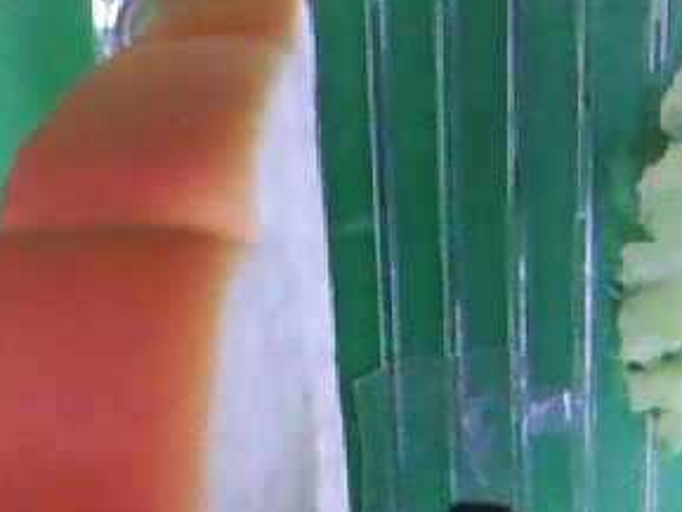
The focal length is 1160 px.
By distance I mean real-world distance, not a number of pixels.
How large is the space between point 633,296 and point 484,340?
0.085 ft

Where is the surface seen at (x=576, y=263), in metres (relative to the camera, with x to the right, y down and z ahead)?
(0.040, 0.001, 0.204)

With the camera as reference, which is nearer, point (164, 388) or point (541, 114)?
point (164, 388)

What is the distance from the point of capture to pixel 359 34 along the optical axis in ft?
0.619

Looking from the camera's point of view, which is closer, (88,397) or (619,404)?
(88,397)

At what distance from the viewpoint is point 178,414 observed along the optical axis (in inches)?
2.66

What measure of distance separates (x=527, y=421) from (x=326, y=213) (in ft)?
0.174

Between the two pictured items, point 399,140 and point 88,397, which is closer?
point 88,397

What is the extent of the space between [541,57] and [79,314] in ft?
0.451

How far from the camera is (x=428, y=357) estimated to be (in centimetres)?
20.6

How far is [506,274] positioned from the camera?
0.666 feet

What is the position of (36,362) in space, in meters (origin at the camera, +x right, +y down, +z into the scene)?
(-0.018, 0.006, 0.067)

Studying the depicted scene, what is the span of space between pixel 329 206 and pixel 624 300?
0.175 feet

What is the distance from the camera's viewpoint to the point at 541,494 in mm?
216

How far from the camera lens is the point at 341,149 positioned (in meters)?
0.194

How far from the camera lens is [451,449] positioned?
211 mm

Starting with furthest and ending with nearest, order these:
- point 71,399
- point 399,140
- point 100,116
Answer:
1. point 399,140
2. point 100,116
3. point 71,399

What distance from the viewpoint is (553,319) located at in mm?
206

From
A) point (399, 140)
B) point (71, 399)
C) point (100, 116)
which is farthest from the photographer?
point (399, 140)

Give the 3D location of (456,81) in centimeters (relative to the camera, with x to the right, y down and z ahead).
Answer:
(1.8, -2.8, 19.3)

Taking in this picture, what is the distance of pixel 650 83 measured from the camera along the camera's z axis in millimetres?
196

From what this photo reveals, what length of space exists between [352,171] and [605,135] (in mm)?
41

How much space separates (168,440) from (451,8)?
0.442 feet
